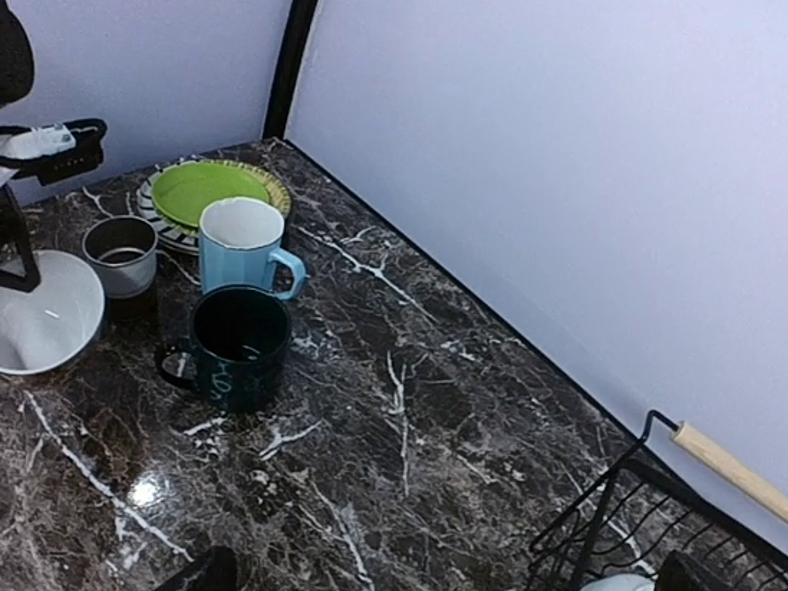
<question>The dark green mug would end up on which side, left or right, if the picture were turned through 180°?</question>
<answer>Right</answer>
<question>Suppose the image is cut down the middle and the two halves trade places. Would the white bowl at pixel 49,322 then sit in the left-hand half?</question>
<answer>No</answer>
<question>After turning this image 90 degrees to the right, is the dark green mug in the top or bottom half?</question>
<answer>Top</answer>
